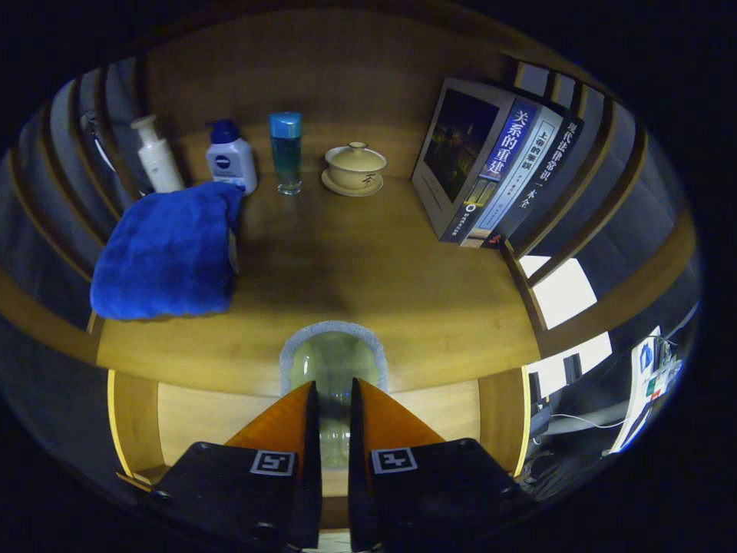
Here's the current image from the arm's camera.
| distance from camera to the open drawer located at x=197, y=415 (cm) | 24.3 |
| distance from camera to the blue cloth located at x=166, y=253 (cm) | 18.3 |
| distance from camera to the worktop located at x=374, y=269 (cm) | 29.0 |
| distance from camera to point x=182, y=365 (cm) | 18.3 |
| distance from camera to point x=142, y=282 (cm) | 16.4 |
